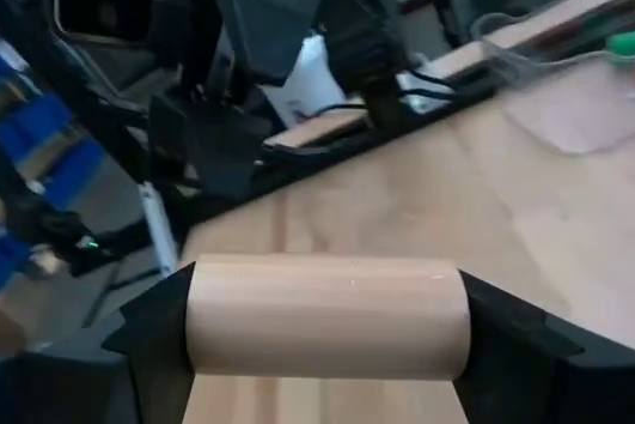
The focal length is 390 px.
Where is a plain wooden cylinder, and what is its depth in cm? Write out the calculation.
Position in the image: (297, 315)
Opposite edges: (327, 377), (329, 257)
Span in pixels = √((329 − 327)² + (377 − 257)²) = 120 px
Real span ≈ 2.8 cm
Distance = focal length × real span / span in pixels = 390 × 2.8 / 120 = 9.1 cm
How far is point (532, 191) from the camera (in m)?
0.362
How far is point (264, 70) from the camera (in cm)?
13.1
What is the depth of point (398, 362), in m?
0.086
